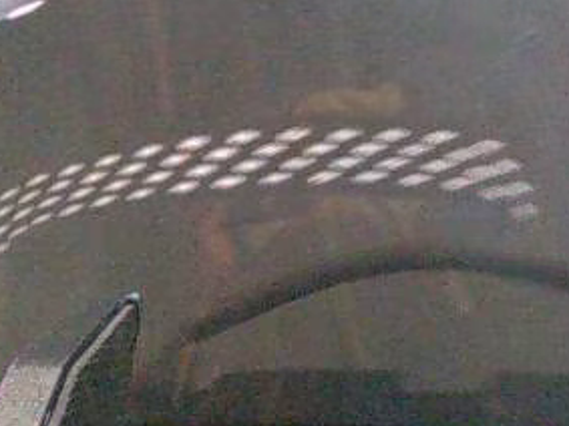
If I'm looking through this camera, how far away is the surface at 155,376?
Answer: The depth is 41.0 cm.
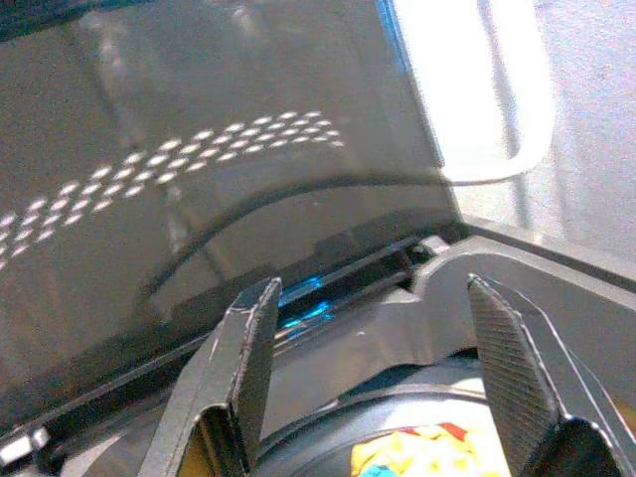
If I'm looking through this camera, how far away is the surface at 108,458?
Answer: The depth is 26.6 cm.
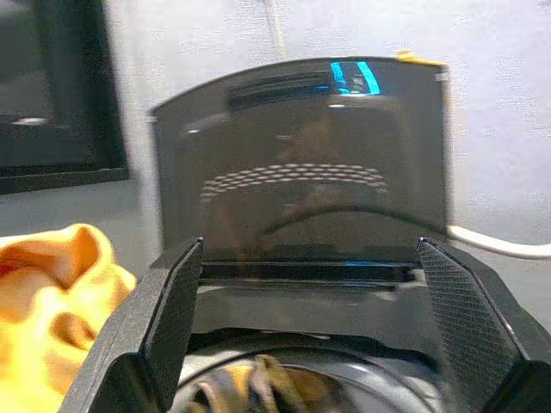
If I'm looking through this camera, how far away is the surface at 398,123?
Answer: The depth is 42.9 cm.
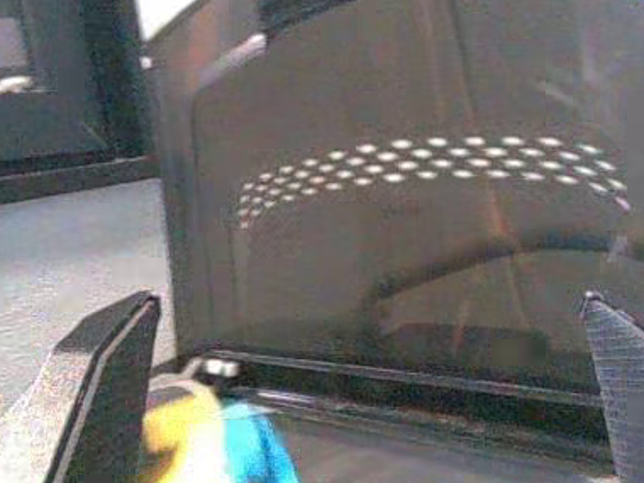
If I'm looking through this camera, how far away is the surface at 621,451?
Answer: The depth is 10.1 cm.
